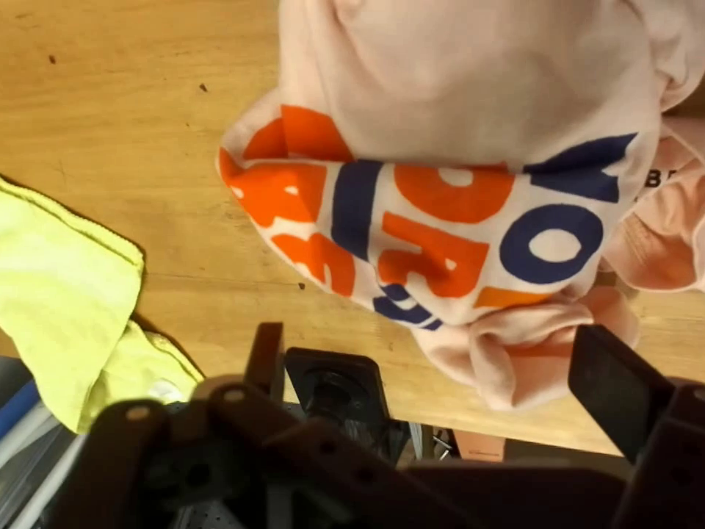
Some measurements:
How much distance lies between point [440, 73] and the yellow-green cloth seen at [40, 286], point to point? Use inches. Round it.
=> 15 inches.
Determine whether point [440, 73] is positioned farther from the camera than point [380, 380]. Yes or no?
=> No.
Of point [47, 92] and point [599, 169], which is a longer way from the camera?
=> Point [47, 92].
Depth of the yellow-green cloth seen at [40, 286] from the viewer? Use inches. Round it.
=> 17 inches.
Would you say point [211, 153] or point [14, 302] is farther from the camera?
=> Point [14, 302].
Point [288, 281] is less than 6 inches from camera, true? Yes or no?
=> No.
